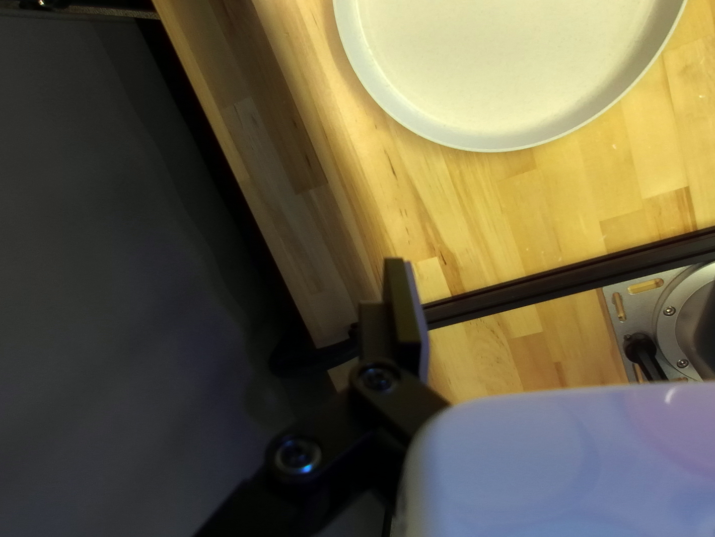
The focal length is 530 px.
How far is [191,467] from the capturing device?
17.38 inches

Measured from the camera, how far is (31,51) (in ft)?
1.498

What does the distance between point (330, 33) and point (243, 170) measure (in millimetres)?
145

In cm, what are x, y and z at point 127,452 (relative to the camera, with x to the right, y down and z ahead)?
(-17.4, 13.9, 39.2)

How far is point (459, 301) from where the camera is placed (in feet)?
1.665

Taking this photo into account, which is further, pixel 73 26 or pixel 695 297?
pixel 73 26

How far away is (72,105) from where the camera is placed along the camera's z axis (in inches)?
18.88

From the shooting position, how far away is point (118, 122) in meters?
0.528

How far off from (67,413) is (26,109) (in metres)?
0.251

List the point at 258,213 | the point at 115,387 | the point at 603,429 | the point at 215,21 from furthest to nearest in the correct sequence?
the point at 258,213 → the point at 215,21 → the point at 115,387 → the point at 603,429

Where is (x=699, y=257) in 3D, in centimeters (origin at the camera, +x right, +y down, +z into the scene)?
(28.2, -0.9, 44.8)

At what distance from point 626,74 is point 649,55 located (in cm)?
1.8

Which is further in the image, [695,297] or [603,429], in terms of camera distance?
[695,297]

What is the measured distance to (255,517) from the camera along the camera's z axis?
8.5 cm

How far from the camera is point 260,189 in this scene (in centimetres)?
50.4

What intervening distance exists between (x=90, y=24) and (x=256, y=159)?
0.776ft

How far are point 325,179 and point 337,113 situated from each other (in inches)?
2.34

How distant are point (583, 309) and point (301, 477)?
458mm

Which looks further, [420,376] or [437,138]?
[437,138]

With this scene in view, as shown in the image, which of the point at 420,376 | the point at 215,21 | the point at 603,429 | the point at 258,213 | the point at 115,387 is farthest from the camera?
the point at 258,213

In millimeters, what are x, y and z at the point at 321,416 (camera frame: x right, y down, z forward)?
(-7, 29, 102)

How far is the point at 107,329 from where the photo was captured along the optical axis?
1.376 ft

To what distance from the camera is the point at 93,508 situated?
35.1cm
